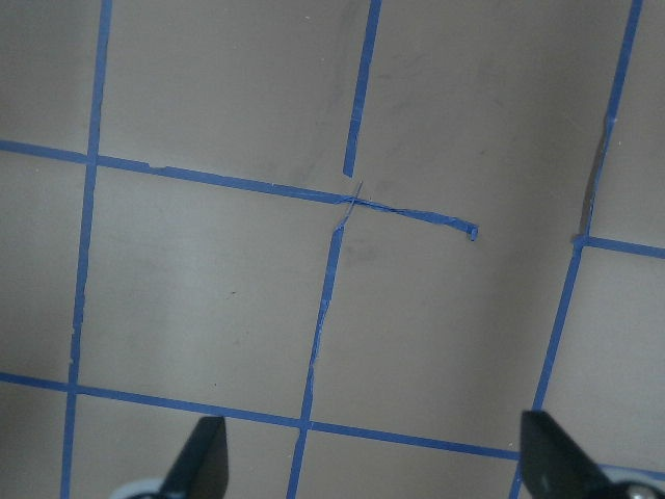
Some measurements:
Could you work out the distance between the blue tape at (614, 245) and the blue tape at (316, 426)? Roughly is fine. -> around 353 millimeters
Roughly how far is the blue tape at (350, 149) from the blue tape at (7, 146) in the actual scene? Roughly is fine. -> around 328 millimeters
